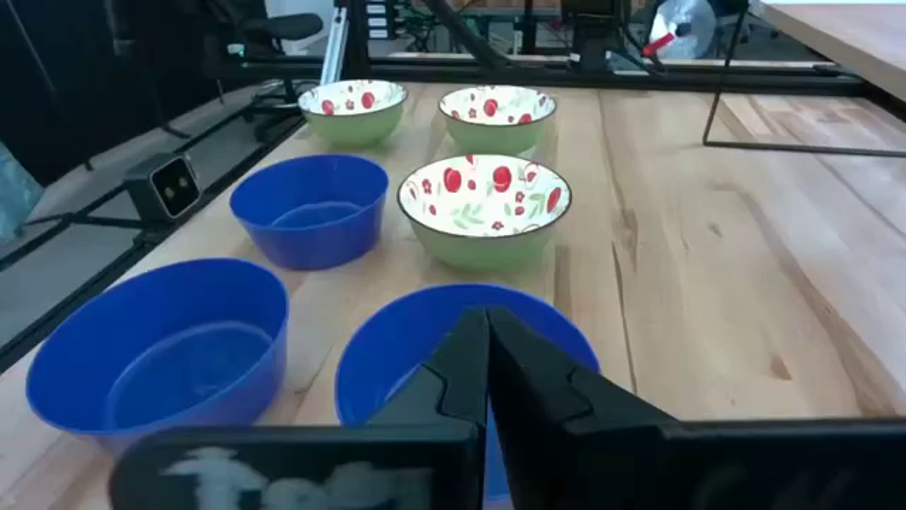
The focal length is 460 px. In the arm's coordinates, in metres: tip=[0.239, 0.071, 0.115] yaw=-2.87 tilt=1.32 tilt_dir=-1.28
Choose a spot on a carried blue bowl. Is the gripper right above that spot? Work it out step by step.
Carried blue bowl: pixel (394, 340)
Spot straight below the gripper: below the image
Offset right in the image ~ -0.046 m
Offset up in the image ~ 0.091 m
Image right, in the arm's axes = (cos(yaw), sin(yaw)) = (cos(-2.87), sin(-2.87)) = (-0.963, -0.268)
Image up, in the arm's axes = (-sin(yaw), cos(yaw)) = (0.268, -0.963)
Move = offset right * image right + offset up * image up = -0.046 * (-0.963, -0.268) + 0.091 * (0.268, -0.963) = (0.069, -0.075) m
New position = tip + move = (0.239, 0.071) + (0.069, -0.075) = (0.308, -0.004) m
Length of the move = sqrt(0.069**2 + (-0.075)**2) = 0.102 m
Lined up (within 0.02 m)? 0.102 >= 0.02, so no
